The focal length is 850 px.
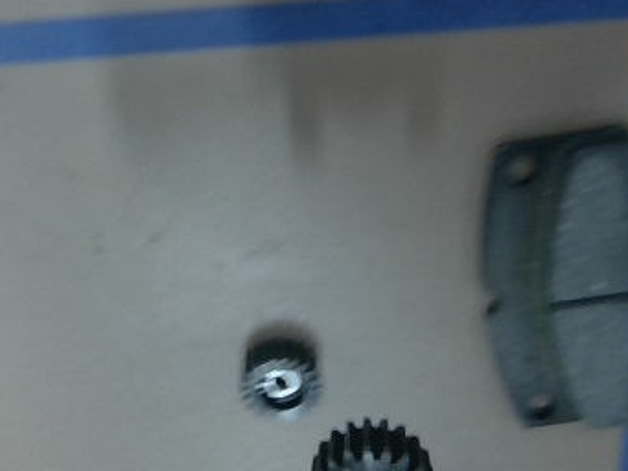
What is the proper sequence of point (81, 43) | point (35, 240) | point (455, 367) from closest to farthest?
point (81, 43), point (35, 240), point (455, 367)

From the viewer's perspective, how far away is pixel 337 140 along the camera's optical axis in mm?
214

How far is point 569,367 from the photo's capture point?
23.4 cm

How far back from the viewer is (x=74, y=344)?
236 millimetres

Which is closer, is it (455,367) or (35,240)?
(35,240)

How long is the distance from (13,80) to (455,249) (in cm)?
12.0

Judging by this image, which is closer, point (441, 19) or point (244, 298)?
point (441, 19)

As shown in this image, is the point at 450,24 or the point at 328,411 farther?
the point at 328,411

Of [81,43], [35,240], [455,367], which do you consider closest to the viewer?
[81,43]

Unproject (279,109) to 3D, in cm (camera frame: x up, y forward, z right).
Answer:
(3.1, 20.9, -0.9)

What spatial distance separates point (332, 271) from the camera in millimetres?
230

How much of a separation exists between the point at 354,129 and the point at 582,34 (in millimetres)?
59

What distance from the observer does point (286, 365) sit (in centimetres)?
23.2

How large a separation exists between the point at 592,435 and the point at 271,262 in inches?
4.42

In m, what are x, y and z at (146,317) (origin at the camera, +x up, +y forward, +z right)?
(-0.022, 0.233, -0.046)

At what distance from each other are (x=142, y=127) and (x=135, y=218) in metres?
0.025

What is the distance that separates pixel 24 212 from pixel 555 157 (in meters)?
0.135

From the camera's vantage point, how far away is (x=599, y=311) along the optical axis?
0.227m

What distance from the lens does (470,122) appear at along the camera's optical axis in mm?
213

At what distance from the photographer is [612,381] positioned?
0.776 ft

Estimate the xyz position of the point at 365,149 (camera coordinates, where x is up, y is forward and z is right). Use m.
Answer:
(0.022, 0.215, 0.013)

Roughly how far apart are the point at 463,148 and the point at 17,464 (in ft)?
0.520

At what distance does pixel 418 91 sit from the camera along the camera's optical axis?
0.209 m
